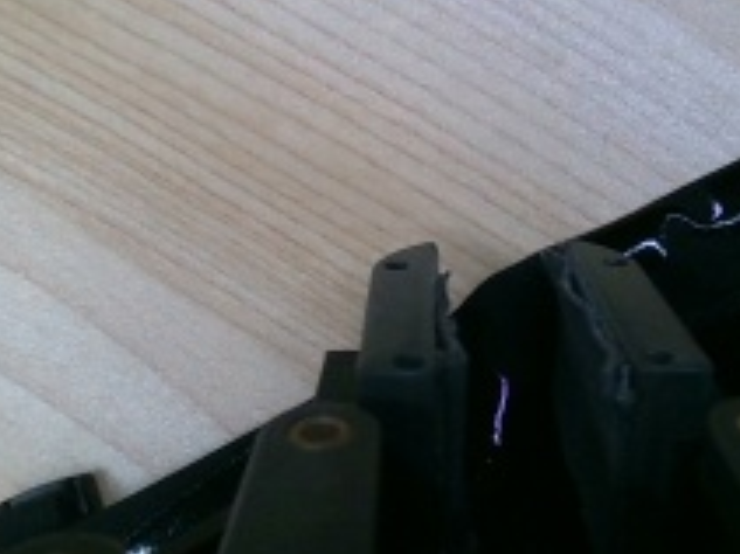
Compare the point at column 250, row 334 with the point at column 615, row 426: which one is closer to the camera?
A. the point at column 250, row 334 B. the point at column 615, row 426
B
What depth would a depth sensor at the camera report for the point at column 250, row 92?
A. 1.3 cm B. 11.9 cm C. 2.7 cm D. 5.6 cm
B
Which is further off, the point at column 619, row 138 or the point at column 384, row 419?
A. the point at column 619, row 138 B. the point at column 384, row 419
A
